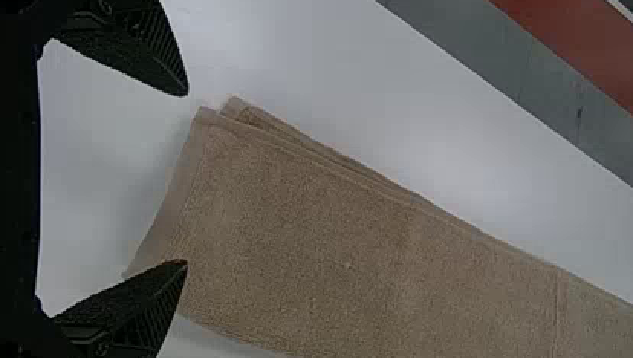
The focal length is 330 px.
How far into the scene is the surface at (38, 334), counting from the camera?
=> 9 cm
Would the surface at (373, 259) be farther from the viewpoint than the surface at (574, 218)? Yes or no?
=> No
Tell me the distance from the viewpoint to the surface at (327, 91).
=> 33 cm
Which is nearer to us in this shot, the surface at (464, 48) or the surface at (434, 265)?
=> The surface at (434, 265)
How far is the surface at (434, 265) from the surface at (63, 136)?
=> 33 cm
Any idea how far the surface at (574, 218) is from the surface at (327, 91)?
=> 34 cm
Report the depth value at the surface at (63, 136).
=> 24 cm
